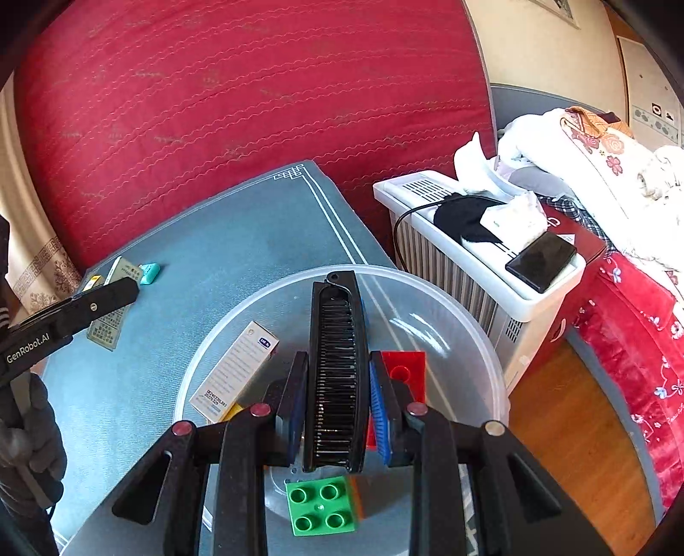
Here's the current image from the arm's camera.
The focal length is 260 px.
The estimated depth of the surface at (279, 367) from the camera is 21 centimeters.
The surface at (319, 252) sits 31 centimeters from the camera.
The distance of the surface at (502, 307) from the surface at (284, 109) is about 68 centimeters.
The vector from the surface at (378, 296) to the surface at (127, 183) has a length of 77 centimeters.
